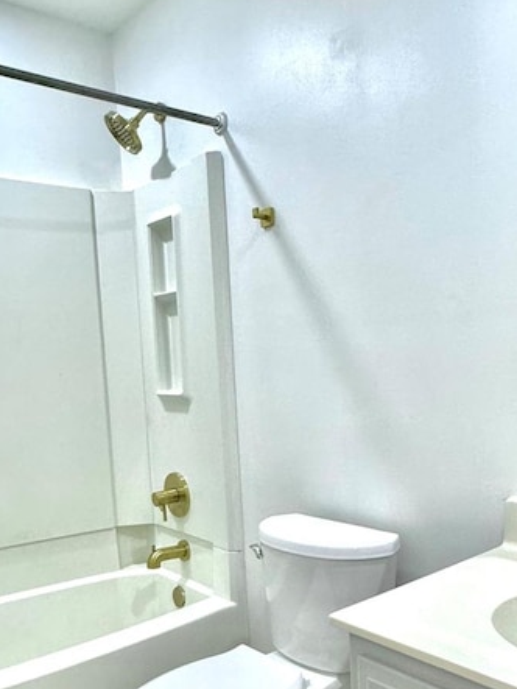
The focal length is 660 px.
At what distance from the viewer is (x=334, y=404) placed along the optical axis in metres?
1.85

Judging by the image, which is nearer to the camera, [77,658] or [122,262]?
[77,658]

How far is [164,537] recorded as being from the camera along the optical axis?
2.63 metres

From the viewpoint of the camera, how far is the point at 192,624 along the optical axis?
2095 millimetres

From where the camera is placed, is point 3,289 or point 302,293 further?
point 3,289

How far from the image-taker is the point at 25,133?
8.93 feet

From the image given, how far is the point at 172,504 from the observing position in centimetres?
246

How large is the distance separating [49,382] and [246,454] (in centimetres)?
88

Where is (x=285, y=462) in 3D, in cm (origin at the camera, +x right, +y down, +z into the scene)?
(9, 37, 204)

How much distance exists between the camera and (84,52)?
2.85 meters

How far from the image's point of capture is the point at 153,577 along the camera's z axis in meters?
2.51

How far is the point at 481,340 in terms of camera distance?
1460 millimetres

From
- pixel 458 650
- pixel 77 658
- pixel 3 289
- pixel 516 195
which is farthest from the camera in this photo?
pixel 3 289

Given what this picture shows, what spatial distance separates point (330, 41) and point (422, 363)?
35.4 inches

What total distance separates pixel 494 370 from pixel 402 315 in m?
0.30

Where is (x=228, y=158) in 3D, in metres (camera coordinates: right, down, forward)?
(-0.09, -0.58, 2.27)

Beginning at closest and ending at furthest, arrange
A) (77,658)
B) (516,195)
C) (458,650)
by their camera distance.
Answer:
(458,650)
(516,195)
(77,658)

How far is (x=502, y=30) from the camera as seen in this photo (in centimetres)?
146

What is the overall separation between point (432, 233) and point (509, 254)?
0.22 metres

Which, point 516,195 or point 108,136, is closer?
point 516,195

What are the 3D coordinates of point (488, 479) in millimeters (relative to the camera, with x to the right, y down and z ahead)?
(523, 306, 1429)

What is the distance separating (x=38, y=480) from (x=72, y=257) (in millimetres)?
870

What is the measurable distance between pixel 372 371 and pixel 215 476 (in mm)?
809
